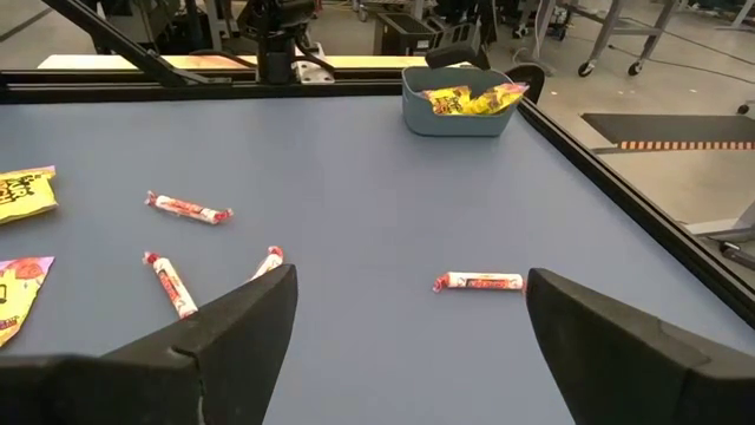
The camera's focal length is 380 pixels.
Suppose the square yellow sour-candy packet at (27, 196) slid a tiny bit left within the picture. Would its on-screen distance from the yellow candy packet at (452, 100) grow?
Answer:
yes
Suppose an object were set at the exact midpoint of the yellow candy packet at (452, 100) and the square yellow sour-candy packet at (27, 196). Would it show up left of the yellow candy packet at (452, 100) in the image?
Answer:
yes
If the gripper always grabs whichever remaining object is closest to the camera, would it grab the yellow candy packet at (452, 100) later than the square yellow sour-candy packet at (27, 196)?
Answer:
yes
